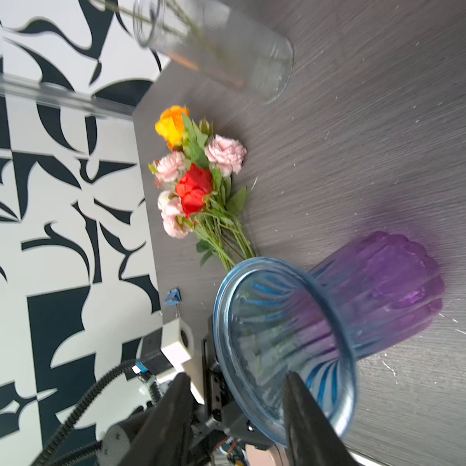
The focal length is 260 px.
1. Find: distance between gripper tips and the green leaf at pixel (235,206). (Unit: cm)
Distance is 39.0 cm.
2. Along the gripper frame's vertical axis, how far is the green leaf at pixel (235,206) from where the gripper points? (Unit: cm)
Shift 8.2 cm down.
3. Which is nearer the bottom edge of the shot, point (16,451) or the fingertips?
Point (16,451) is closer to the bottom edge than the fingertips.
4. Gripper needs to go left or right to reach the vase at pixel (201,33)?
The answer is left.
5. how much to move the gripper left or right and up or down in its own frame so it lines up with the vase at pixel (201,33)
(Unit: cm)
Shift 4.1 cm left and 14.5 cm up.
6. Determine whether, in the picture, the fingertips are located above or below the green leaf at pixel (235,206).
The fingertips appear below the green leaf at pixel (235,206) in the picture.
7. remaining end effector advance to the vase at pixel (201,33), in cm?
Roughly 29.5 cm ahead of the tips.
